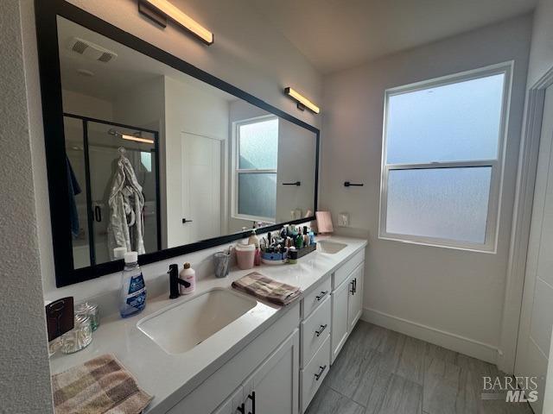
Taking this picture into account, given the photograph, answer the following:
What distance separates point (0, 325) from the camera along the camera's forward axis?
12.3 inches

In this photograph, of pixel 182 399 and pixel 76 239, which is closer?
pixel 182 399

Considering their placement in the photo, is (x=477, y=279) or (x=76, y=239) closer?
(x=76, y=239)

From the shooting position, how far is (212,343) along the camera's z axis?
75 cm

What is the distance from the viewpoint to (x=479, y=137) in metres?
1.77

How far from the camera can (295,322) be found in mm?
1101

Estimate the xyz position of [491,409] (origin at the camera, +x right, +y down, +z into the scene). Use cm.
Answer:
(134, 126, 140)

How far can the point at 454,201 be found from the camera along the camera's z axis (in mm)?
1902

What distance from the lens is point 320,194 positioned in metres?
2.48

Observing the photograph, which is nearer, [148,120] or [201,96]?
[148,120]

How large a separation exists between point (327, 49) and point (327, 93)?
46 cm

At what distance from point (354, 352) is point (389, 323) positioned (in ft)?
1.75

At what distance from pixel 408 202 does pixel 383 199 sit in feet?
0.70

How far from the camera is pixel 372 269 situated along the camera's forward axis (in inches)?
87.9

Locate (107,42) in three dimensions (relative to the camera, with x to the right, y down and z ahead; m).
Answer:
(-0.65, -0.64, 0.87)

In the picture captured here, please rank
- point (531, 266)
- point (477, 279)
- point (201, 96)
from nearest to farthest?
point (201, 96) < point (531, 266) < point (477, 279)

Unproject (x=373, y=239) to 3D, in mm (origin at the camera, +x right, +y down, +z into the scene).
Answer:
(955, 318, 2207)

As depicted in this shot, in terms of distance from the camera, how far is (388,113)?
2150 millimetres

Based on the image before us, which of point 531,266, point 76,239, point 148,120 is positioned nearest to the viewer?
point 76,239

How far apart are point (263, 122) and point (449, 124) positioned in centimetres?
157

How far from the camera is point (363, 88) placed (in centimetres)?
218

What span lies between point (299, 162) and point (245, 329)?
5.42 feet

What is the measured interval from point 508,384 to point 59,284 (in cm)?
269
